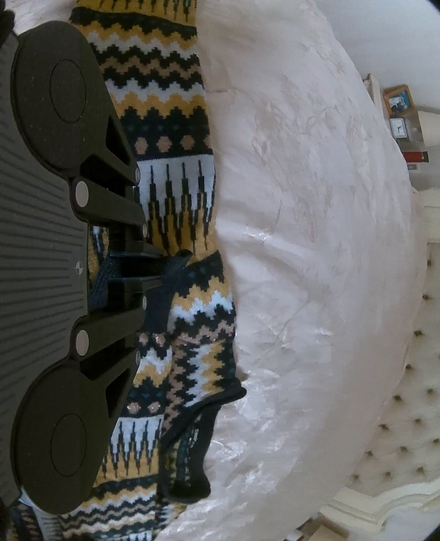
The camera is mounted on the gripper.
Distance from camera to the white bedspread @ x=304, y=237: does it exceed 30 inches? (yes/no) no
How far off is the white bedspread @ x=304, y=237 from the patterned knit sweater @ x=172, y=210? 7 inches
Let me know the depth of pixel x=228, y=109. 8 inches
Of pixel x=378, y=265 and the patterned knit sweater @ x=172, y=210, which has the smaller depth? the patterned knit sweater @ x=172, y=210
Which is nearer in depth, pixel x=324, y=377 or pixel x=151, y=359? pixel x=151, y=359
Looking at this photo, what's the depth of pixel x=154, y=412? 7 inches
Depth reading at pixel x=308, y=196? 11 inches
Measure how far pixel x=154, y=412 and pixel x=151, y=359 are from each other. 2 inches
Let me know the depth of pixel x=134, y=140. 6 inches
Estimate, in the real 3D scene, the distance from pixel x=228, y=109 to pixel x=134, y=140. 4 inches
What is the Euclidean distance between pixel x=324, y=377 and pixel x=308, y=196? 13 inches
